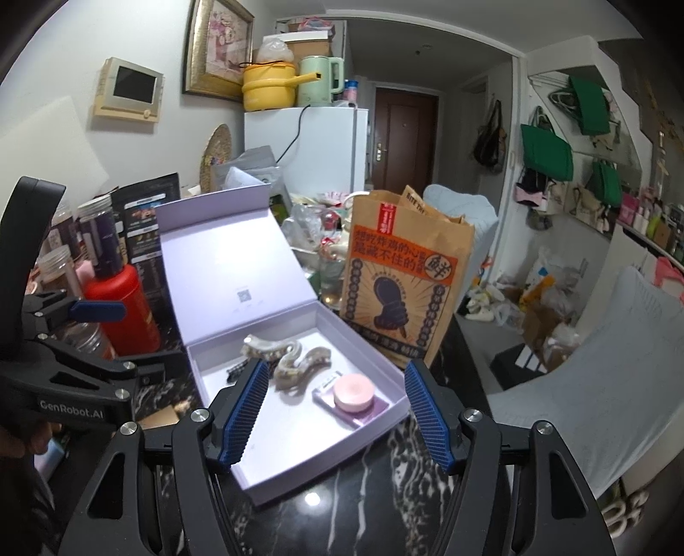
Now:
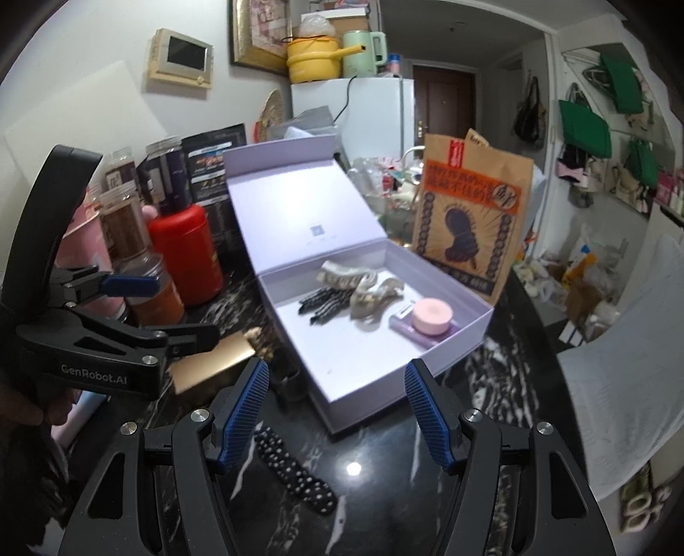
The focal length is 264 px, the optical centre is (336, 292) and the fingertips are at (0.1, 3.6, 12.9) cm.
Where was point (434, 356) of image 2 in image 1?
[355, 434]
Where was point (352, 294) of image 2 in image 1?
[275, 368]
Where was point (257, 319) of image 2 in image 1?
[184, 394]
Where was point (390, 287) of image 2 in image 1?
[315, 358]
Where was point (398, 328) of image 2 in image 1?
[321, 402]
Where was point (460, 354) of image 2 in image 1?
[382, 429]
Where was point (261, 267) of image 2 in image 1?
[188, 338]
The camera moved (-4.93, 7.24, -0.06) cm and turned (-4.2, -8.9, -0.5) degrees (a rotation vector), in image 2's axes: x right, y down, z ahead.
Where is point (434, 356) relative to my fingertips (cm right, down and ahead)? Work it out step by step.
Match in image 1: (355, 434)
Lens distortion: too large to triangulate
Depth by eye: about 24.4 cm
Right of the camera: about 9.6 cm
Down from the camera: about 6.3 cm
Offset = (right, down, depth) - fingertips = (9.6, 6.3, 24.4) - (0.1, 3.6, 12.9) = (9.5, 2.7, 11.5) cm
If I closed now, would that point be between the fingertips? no
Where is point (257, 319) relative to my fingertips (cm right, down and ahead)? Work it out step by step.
Match in image 1: (184, 394)
Lens distortion: too large to triangulate
Depth by eye: about 36.9 cm
Right of the camera: about -11.5 cm
Down from the camera: about 3.9 cm
Offset = (right, down, depth) - fingertips = (-11.5, 3.9, 36.9) - (0.1, 3.6, 12.9) = (-11.6, 0.3, 24.0) cm
If I closed now, would that point be between the fingertips? no
